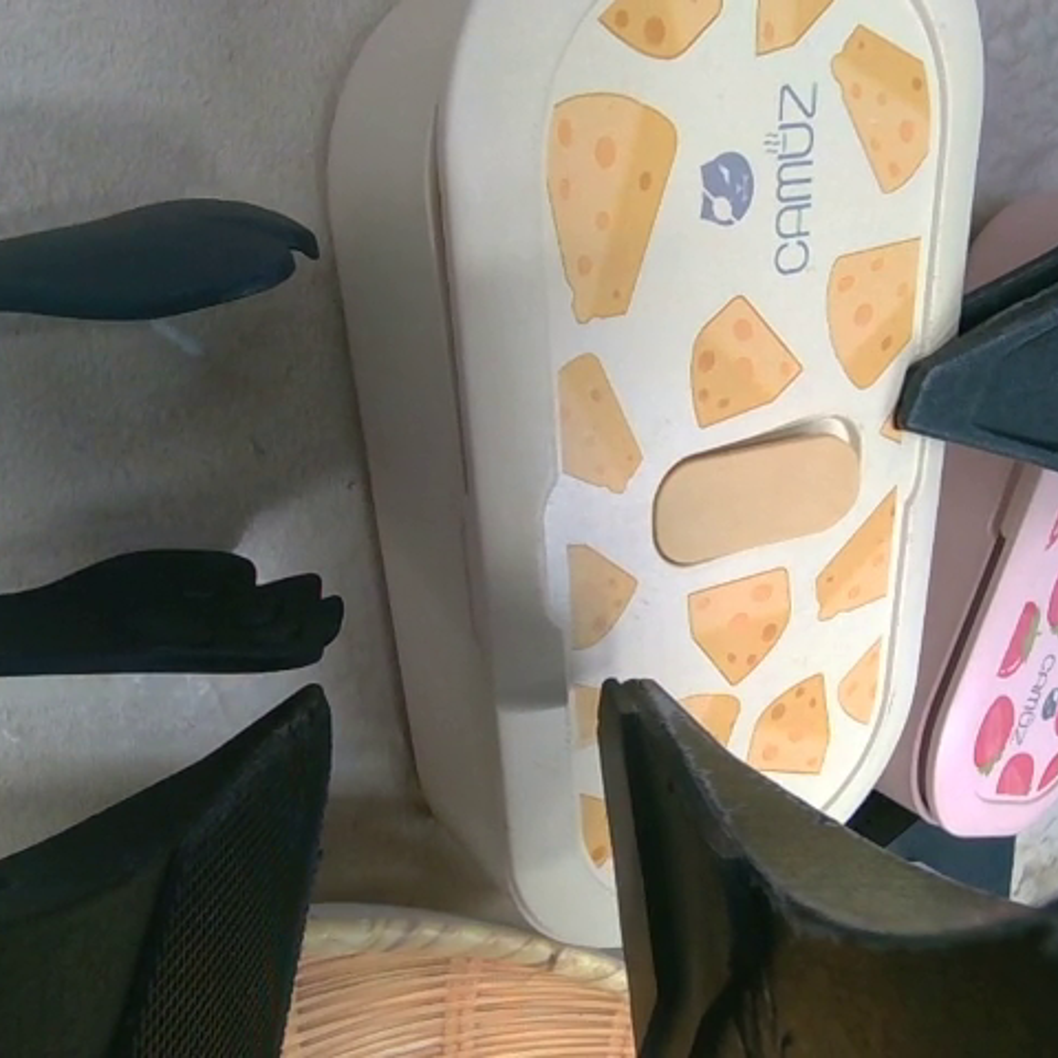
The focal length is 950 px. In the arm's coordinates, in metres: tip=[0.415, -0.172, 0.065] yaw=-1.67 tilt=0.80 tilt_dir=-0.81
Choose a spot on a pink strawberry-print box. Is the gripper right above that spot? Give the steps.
Pink strawberry-print box: pixel (1041, 660)
Going straight down, the gripper lands at: (450, 671)
Gap right in the image: about 0.186 m
Gap up in the image: about -0.039 m
Image right, in the arm's axes = (cos(yaw), sin(yaw)) = (cos(-1.67), sin(-1.67)) = (-0.099, -0.995)
Image up, in the arm's axes = (-sin(yaw), cos(yaw)) = (0.995, -0.099)
Move = gap right * image right + gap up * image up = 0.186 * (-0.099, -0.995) + (-0.039) * (0.995, -0.099) = (-0.057, -0.181) m
New position = tip + move = (0.415, -0.172) + (-0.057, -0.181) = (0.358, -0.353) m
Length of the move = sqrt((-0.057)^2 + (-0.181)^2) = 0.190 m
Lined up (within 0.02 m)? 0.190 >= 0.02, so no
